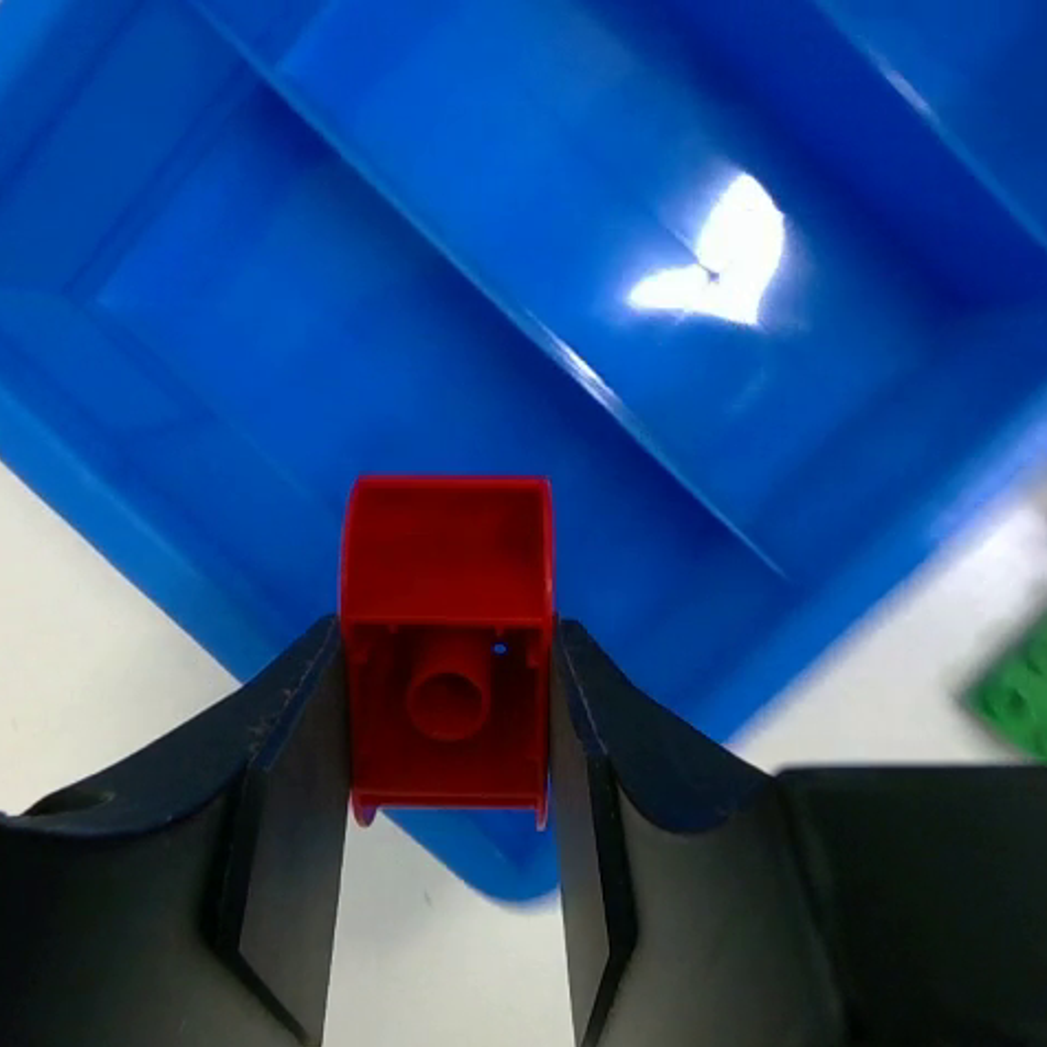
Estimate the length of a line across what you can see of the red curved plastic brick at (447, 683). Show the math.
Physical size ≈ 5.3 cm
Edges: (447, 478), (447, 806)
Size in pixels = 806 - 478 = 328 px
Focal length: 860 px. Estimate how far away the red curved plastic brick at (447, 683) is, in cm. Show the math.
Distance from the camera = focal length * physical size / size in pixels = 860 * 5.3 / 328 = 13.9 cm
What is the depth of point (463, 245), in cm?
23.3
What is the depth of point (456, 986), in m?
0.277
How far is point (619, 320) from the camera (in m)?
0.233
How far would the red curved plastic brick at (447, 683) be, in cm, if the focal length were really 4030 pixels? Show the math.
Distance from the camera = focal length * physical size / size in pixels = 4030 * 5.3 / 328 = 65.1 cm
